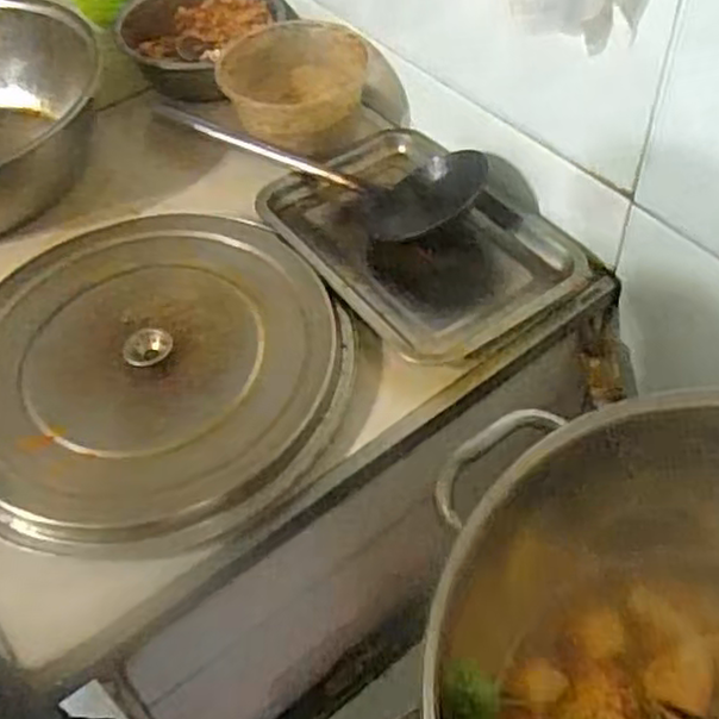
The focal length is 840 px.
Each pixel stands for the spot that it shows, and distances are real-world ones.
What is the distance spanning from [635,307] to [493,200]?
0.177m

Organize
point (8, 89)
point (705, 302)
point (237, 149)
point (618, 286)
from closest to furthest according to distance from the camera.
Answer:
1. point (705, 302)
2. point (618, 286)
3. point (237, 149)
4. point (8, 89)

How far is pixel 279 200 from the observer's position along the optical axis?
878 mm

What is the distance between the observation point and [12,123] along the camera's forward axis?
99.6cm

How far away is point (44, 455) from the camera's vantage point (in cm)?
67.7

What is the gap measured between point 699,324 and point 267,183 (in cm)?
44.9

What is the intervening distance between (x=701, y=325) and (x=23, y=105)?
80.9cm

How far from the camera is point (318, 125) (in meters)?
0.867

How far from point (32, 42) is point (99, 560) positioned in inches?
25.82

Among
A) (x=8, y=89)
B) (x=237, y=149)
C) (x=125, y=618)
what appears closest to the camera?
(x=125, y=618)

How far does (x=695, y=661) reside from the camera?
1.698ft

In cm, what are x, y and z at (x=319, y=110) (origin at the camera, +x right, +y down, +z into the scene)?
(-4.2, -26.1, 85.8)

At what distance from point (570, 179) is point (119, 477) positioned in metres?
0.474

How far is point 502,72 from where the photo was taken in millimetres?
765

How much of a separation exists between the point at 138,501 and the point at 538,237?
0.441 m

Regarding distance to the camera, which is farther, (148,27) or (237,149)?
(148,27)

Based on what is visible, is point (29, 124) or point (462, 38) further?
point (29, 124)

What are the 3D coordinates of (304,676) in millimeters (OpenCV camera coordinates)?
(-55, 316, 876)

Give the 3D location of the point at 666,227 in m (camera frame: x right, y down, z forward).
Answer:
(0.259, -0.112, 0.701)

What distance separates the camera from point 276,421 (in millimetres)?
677

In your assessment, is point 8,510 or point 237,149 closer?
point 8,510

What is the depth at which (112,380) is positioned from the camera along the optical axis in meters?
0.730

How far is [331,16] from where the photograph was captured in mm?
973
